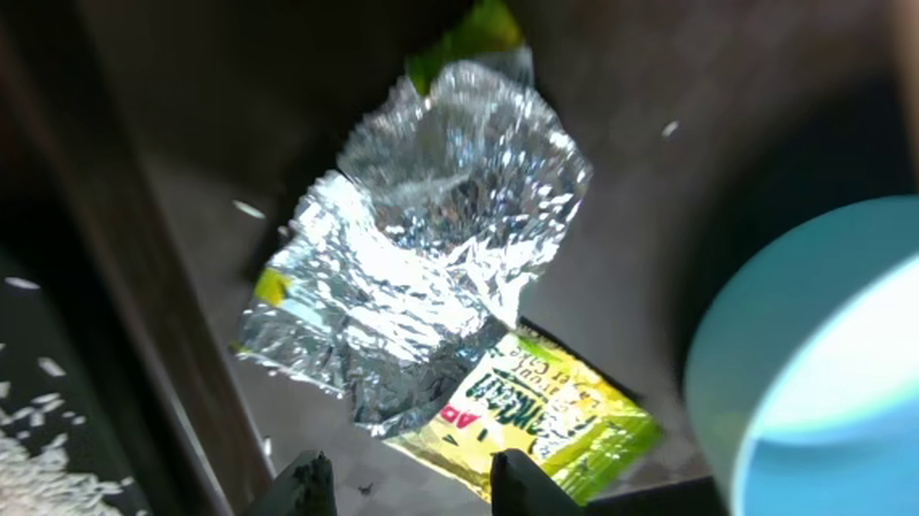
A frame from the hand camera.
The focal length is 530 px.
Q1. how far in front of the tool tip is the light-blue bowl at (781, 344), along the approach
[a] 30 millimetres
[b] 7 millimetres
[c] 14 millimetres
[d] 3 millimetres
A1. a

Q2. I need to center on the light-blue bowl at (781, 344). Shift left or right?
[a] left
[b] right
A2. b

